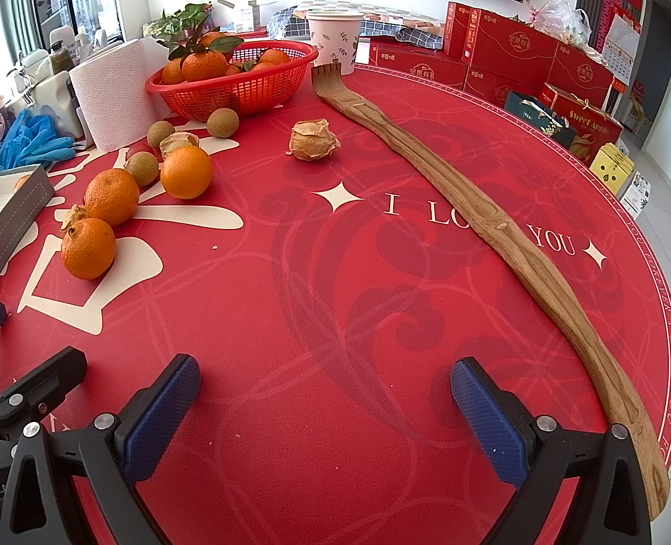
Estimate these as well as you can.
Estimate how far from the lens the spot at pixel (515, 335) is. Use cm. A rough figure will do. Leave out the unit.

12

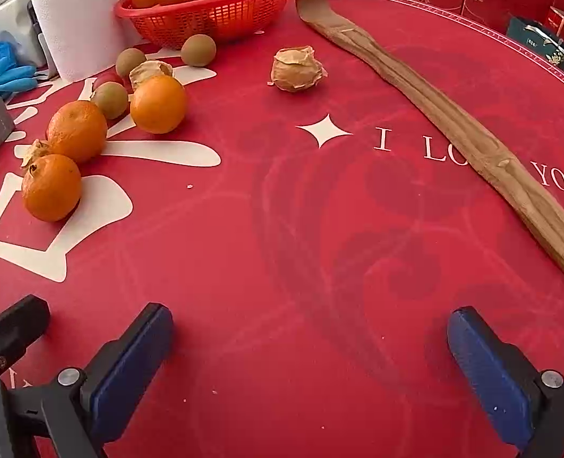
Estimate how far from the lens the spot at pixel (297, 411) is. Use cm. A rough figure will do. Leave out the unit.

10

